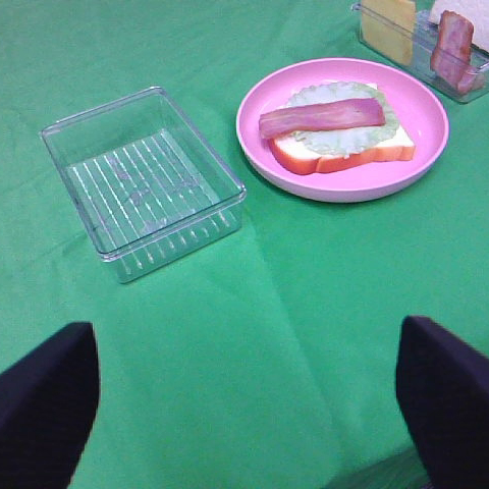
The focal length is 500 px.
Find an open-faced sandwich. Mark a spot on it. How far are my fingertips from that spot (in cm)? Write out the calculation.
Where the fingertips would meet: pixel (245, 354), depth: about 12.1 cm
Open-faced sandwich: pixel (336, 126), depth: about 50.5 cm
Forward = object depth - fingertip depth = 50.5 - 12.1 = 38.4 cm
Right of the fingertips: about 9.2 cm
Down from the fingertips: about -12.8 cm
Straight-line distance = sqrt(forward^2 + right^2 + down^2) = sqrt(38.4^2 + 9.2^2 + (-12.8)^2) = 41.5 cm
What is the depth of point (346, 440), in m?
0.339
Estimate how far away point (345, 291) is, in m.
0.413
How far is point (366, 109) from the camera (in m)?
0.516
